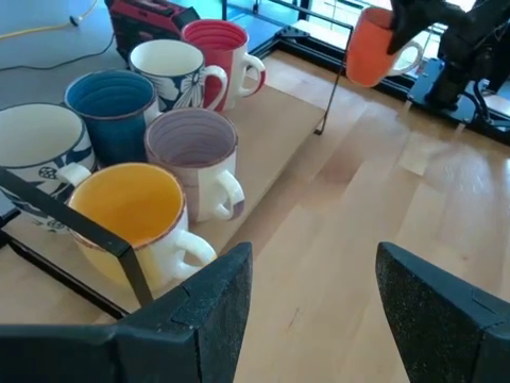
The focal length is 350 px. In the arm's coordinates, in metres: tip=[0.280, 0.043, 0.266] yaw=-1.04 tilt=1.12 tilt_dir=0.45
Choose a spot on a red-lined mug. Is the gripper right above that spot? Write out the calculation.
Red-lined mug: at (216, 36)
Where the gripper would land: below the picture
Offset right in the picture ≈ -0.084 m
Offset up in the picture ≈ 0.417 m
Picture right, in the arm's axes = (cos(yaw), sin(yaw)) = (cos(-1.04), sin(-1.04)) = (0.506, -0.862)
Picture up, in the arm's axes = (-sin(yaw), cos(yaw)) = (0.862, 0.506)
Move = offset right × picture right + offset up × picture up = -0.084 × (0.506, -0.862) + 0.417 × (0.862, 0.506) = (0.317, 0.283) m
Target = tip + move = (0.280, 0.043) + (0.317, 0.283) = (0.597, 0.326) m
Length of the move = √(0.317² + 0.283²) = 0.425 m
Lined up (within 0.02 m)? 0.425 ≥ 0.02, so no
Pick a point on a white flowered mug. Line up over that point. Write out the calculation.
White flowered mug: at (166, 60)
Where the gripper would land: below the picture
Offset right in the picture ≈ -0.132 m
Offset up in the picture ≈ 0.337 m
Picture right, in the arm's axes = (cos(yaw), sin(yaw)) = (cos(-1.04), sin(-1.04)) = (0.506, -0.862)
Picture up, in the arm's axes = (-sin(yaw), cos(yaw)) = (0.862, 0.506)
Move = offset right × picture right + offset up × picture up = -0.132 × (0.506, -0.862) + 0.337 × (0.862, 0.506) = (0.224, 0.284) m
Target = tip + move = (0.280, 0.043) + (0.224, 0.284) = (0.504, 0.327) m
Length of the move = √(0.224² + 0.284²) = 0.362 m
Lined up before moving (within 0.02 m)? 0.362 ≥ 0.02, so no
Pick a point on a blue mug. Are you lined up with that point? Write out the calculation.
Blue mug: at (112, 97)
Where the gripper would land: below the picture
Offset right in the picture ≈ -0.175 m
Offset up in the picture ≈ 0.271 m
Picture right, in the arm's axes = (cos(yaw), sin(yaw)) = (cos(-1.04), sin(-1.04)) = (0.506, -0.862)
Picture up, in the arm's axes = (-sin(yaw), cos(yaw)) = (0.862, 0.506)
Move = offset right × picture right + offset up × picture up = -0.175 × (0.506, -0.862) + 0.271 × (0.862, 0.506) = (0.145, 0.288) m
Target = tip + move = (0.280, 0.043) + (0.145, 0.288) = (0.425, 0.331) m
Length of the move = √(0.145² + 0.288²) = 0.322 m
Lined up (within 0.02 m)? 0.322 ≥ 0.02, so no
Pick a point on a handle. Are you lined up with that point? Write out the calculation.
Handle: at (191, 244)
Where the gripper would land: below the picture
Offset right in the picture ≈ -0.060 m
Offset up in the picture ≈ 0.101 m
Picture right, in the arm's axes = (cos(yaw), sin(yaw)) = (cos(-1.04), sin(-1.04)) = (0.506, -0.862)
Picture up, in the arm's axes = (-sin(yaw), cos(yaw)) = (0.862, 0.506)
Move = offset right × picture right + offset up × picture up = -0.060 × (0.506, -0.862) + 0.101 × (0.862, 0.506) = (0.057, 0.103) m
Target = tip + move = (0.280, 0.043) + (0.057, 0.103) = (0.337, 0.146) m
Length of the move = √(0.057² + 0.103²) = 0.118 m
Lined up (within 0.02 m)? 0.118 ≥ 0.02, so no
